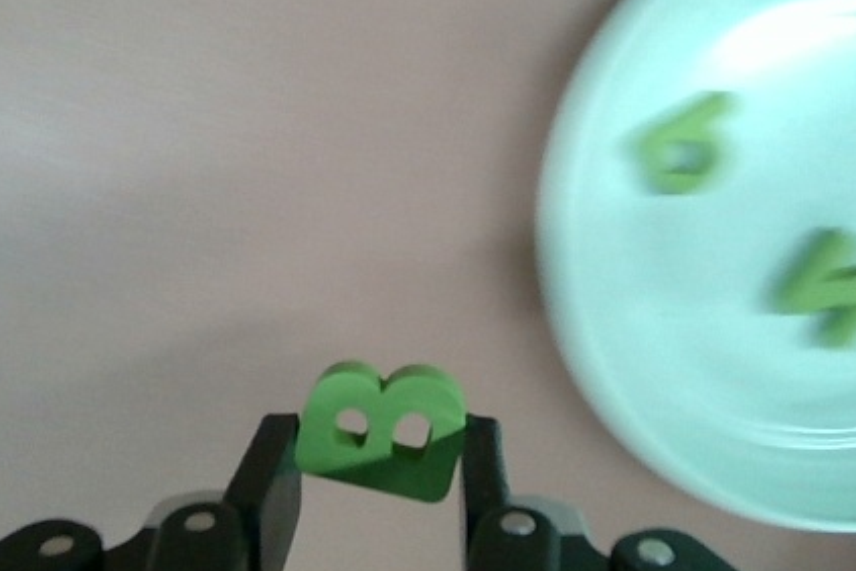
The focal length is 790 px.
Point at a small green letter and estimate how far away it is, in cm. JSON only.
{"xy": [369, 460], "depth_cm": 15.2}
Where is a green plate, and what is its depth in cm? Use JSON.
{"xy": [806, 199], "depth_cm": 24.9}
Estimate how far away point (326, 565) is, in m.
0.27
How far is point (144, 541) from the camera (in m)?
0.12
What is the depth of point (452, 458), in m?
0.15
